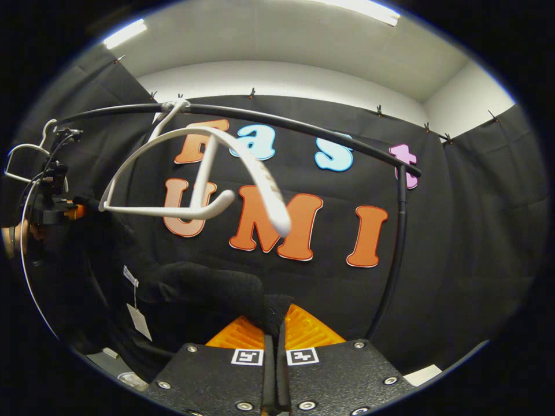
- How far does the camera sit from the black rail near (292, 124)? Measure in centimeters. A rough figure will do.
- Approximately 26cm
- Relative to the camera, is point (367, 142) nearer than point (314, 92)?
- Yes
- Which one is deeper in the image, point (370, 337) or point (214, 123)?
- Point (214, 123)
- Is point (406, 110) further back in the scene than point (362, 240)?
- Yes
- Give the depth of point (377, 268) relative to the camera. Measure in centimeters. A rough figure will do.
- Approximately 70cm
